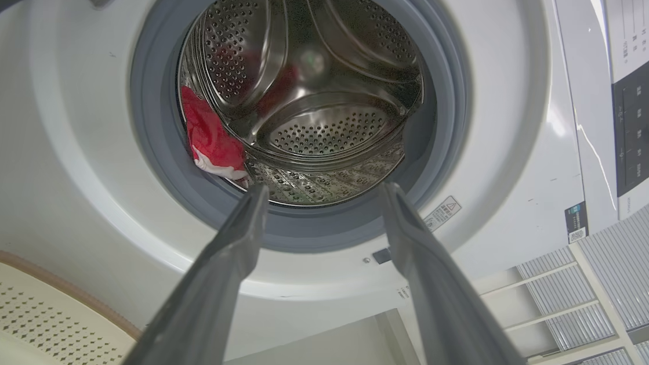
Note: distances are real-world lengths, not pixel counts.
The distance of the spot at pixel (192, 105) from the spot at pixel (270, 54) is about 0.251m.
The distance from the camera to the spot at pixel (270, 54) comes out to 0.610m.
Weighing the spot at pixel (240, 343) against the spot at pixel (344, 209) for camera distance, the nearer is the spot at pixel (344, 209).
A straight line from the spot at pixel (518, 132) to the spot at pixel (344, 209) would be 0.238m long.
